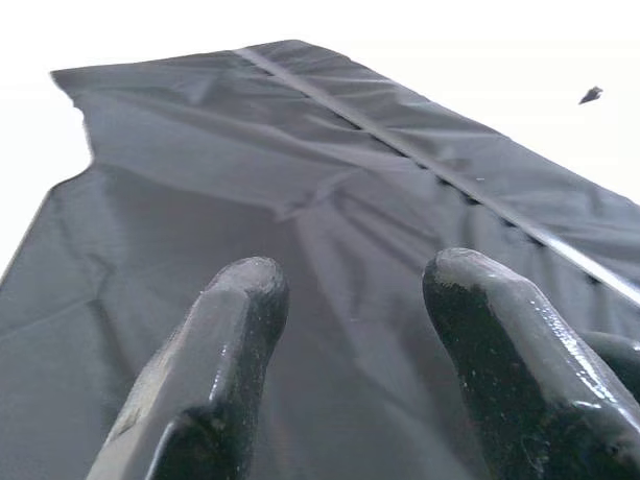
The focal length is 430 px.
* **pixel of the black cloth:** (298, 200)
